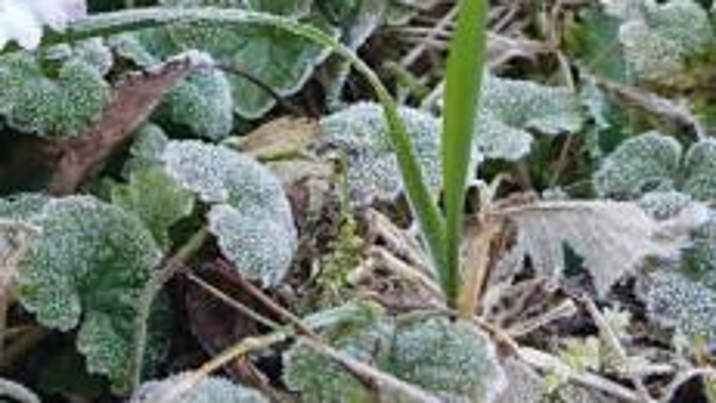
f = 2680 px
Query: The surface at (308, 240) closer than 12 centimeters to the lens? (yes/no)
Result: No.
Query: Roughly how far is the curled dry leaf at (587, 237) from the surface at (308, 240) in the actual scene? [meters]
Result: 0.028 meters.
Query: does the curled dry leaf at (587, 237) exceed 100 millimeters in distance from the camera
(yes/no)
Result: Yes.
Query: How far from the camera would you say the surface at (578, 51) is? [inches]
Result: 12.0 inches.
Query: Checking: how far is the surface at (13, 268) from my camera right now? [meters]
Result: 0.261 meters.
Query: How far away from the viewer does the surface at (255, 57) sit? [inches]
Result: 11.4 inches.
